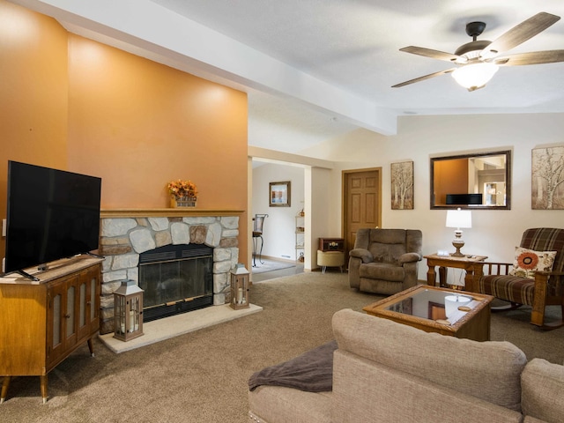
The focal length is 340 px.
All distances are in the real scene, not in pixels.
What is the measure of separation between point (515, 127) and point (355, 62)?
2925mm

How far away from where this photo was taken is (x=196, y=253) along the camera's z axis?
13.2 ft

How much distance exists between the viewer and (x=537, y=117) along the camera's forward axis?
15.2ft

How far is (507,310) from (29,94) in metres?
5.36

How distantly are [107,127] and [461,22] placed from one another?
3.30 meters

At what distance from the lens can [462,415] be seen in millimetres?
964

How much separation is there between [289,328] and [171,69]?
317 centimetres

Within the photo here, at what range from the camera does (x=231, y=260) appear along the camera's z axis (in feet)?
14.2

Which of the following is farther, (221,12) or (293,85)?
(293,85)

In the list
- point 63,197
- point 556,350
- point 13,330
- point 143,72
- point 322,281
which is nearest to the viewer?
point 13,330

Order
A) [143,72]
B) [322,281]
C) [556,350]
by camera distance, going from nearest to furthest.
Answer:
[556,350]
[143,72]
[322,281]

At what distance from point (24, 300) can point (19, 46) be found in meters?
1.89

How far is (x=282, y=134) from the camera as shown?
6.68 m

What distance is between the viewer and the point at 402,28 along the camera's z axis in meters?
2.76

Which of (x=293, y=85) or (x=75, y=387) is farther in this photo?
(x=293, y=85)

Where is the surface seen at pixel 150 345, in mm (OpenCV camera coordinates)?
(-1190, 1213, 3047)

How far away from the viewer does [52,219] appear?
2395mm

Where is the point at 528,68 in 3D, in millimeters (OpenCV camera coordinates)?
(2392, -1391, 3277)

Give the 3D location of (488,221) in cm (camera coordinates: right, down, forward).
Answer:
(310, 15, 506)

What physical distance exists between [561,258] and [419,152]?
2.63 m

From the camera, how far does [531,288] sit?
11.6 ft

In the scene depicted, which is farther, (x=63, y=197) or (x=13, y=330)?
(x=63, y=197)

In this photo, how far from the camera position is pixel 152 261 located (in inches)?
144
